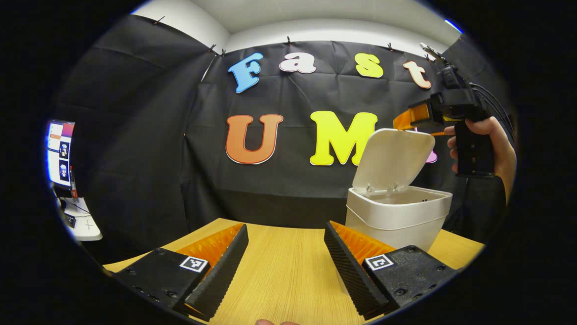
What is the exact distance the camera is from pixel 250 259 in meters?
0.370

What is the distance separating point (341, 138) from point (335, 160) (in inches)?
4.67

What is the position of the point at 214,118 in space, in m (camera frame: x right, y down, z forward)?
(-0.396, -0.262, 0.744)

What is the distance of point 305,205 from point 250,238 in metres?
0.289

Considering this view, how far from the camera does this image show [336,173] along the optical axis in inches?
26.95

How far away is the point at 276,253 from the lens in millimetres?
421

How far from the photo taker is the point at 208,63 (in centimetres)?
75.8

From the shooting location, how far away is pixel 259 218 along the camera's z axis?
690 mm

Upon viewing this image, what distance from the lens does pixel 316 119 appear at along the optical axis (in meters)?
0.711

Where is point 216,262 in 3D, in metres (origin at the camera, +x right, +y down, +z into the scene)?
(-0.046, 0.074, 0.074)

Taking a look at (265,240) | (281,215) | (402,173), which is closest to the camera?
(402,173)

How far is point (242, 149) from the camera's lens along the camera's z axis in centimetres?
72.9

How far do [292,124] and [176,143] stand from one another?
23.64 inches

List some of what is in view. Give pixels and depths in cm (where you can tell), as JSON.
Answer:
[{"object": "white garbage bin", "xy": [398, 218], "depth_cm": 17.1}, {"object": "lit monitor", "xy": [58, 152]}, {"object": "small white desk", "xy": [81, 221]}, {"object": "wooden table", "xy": [280, 280], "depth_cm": 28.4}]

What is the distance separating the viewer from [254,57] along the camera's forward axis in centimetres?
79.0

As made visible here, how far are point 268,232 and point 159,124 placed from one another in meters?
0.746

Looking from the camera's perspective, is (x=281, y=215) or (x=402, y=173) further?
(x=281, y=215)

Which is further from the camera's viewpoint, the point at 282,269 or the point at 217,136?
the point at 217,136
